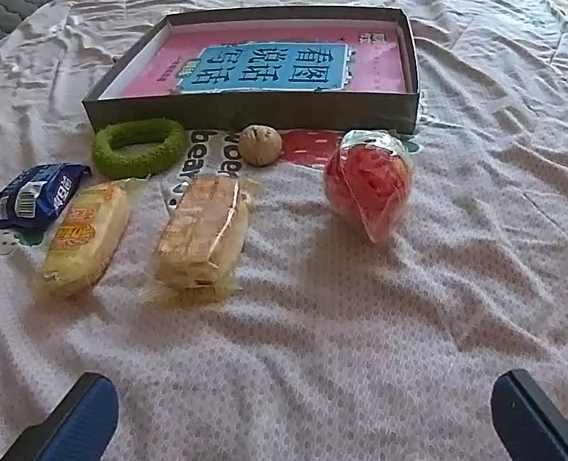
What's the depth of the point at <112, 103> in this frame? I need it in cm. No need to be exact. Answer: 38
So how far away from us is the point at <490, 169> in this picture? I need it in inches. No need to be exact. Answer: 12
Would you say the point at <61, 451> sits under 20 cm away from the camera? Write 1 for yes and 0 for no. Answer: 1
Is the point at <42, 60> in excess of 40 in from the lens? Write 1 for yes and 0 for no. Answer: 0
